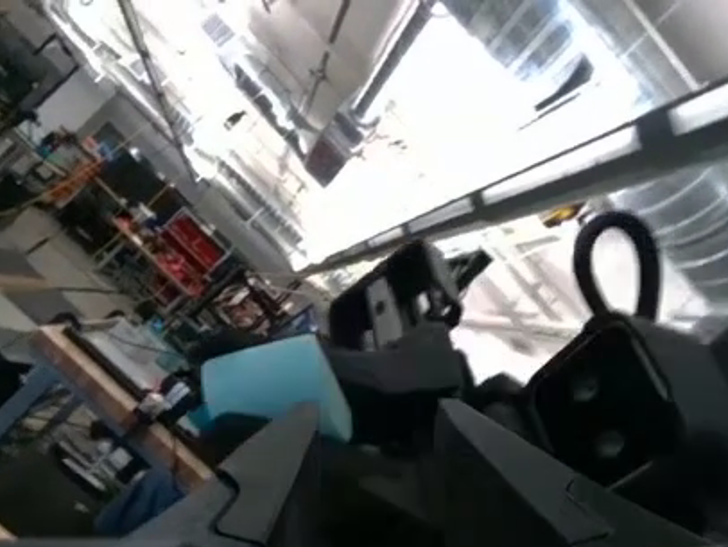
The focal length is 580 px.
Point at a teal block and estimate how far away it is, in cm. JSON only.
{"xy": [268, 388], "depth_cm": 14.1}
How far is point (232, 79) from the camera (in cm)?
527.8
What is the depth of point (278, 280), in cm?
531.6
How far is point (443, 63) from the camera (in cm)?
320.5
